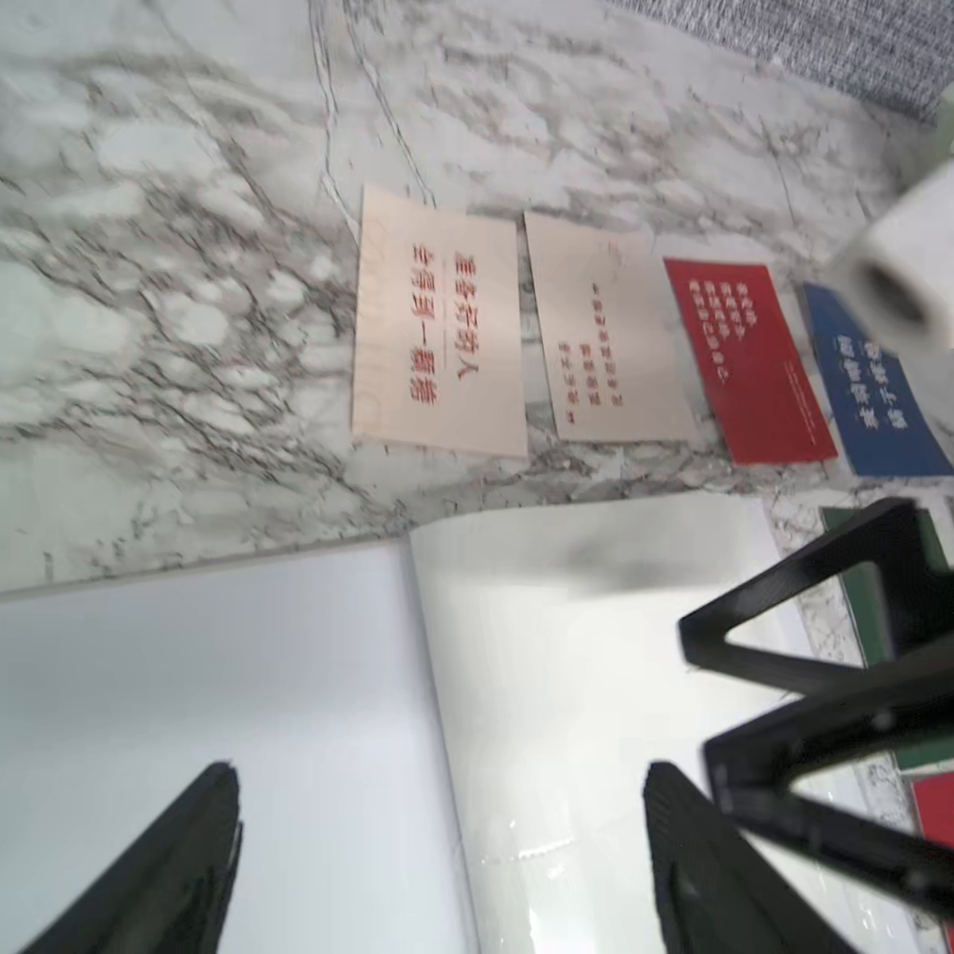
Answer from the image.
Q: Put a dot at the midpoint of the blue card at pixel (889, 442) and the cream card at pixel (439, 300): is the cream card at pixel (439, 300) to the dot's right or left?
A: left
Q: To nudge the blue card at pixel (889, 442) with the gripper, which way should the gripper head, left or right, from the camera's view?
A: right
